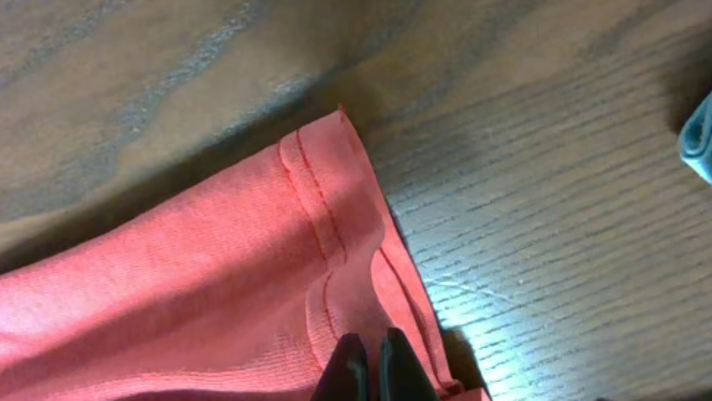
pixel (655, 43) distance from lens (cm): 12.8
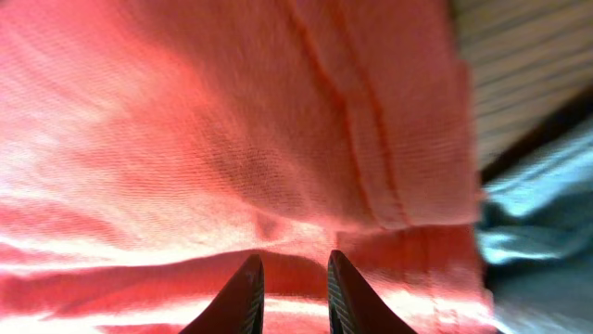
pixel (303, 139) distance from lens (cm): 7.3
